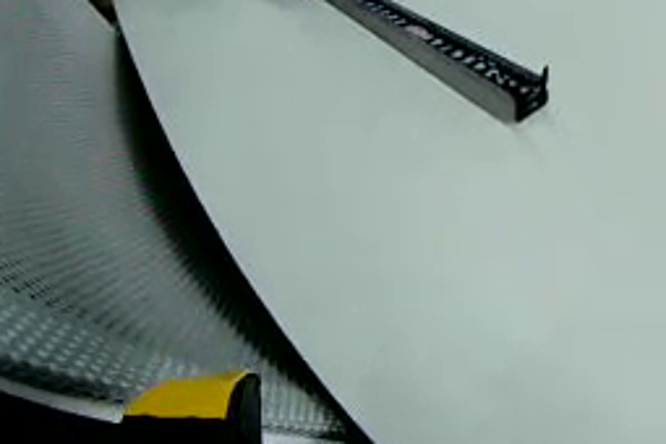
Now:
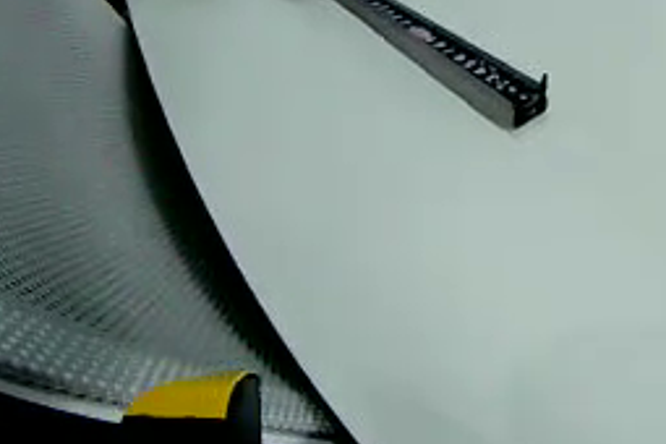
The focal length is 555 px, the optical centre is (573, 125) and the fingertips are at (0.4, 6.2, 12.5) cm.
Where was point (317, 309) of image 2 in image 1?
[318, 302]
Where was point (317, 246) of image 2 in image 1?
[321, 243]
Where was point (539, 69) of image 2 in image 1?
[539, 62]
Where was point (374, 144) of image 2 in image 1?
[375, 141]
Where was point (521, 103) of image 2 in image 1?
[522, 96]
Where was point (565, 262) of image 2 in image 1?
[574, 251]
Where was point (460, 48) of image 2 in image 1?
[458, 45]
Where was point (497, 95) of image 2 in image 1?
[497, 89]
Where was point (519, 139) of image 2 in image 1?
[521, 133]
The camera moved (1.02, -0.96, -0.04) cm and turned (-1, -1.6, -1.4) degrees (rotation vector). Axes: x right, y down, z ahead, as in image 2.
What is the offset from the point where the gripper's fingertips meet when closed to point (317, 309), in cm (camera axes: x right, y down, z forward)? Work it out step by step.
Same point in image 1: (318, 302)
Lens distortion: too large to triangulate
Estimated depth ≈ 22.0 cm
Right of the camera ≈ -11.5 cm
Down from the camera ≈ 8.3 cm
From the fingertips = (right, down, depth) − fingertips = (-11.5, 8.3, 22.0) − (0.4, 6.2, 12.5) = (-11.9, 2.1, 9.5) cm
Is that point where the fingertips would close? no
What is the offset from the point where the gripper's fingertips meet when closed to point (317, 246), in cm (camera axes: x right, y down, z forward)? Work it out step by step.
Same point in image 1: (321, 243)
Lens distortion: too large to triangulate
Estimated depth ≈ 24.5 cm
Right of the camera ≈ -12.5 cm
Down from the camera ≈ 5.9 cm
From the fingertips = (right, down, depth) − fingertips = (-12.5, 5.9, 24.5) − (0.4, 6.2, 12.5) = (-12.9, -0.3, 12.0) cm
Is that point where the fingertips would close? no
